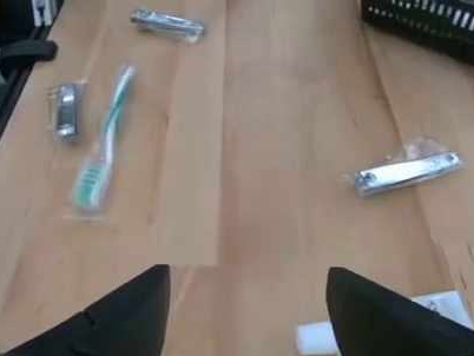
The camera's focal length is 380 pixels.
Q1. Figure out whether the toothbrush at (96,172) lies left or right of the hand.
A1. Left for the toothbrush at (96,172).

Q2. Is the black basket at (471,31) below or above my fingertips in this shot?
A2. The black basket at (471,31) appears above the fingertips in the shot.

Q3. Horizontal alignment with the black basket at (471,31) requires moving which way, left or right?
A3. It's right for the black basket at (471,31).

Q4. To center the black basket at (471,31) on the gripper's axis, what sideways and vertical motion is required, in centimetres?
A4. You'd move 19.3 cm right and 8.7 cm up.

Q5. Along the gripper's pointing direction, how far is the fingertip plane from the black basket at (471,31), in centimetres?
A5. 24.4 cm or so.

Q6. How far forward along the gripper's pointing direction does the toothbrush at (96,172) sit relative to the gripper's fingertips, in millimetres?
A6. Around 182 mm forward.

